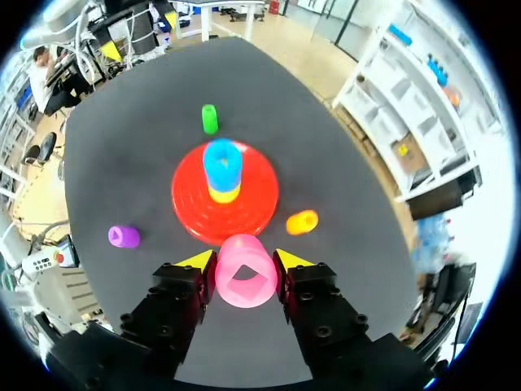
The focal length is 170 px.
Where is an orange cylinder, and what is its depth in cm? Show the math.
Pixel: (301, 221)
Edges: (299, 212), (306, 233)
Apparent size = √((306 - 299)² + (233 - 212)²) = 22 px
Actual size ≈ 3.1 cm
Distance from the camera = focal length · actual size / apparent size = 170 · 3.1 / 22 = 24.0 cm
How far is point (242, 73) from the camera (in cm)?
37.8
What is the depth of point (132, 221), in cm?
24.8
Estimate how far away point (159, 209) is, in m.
0.262
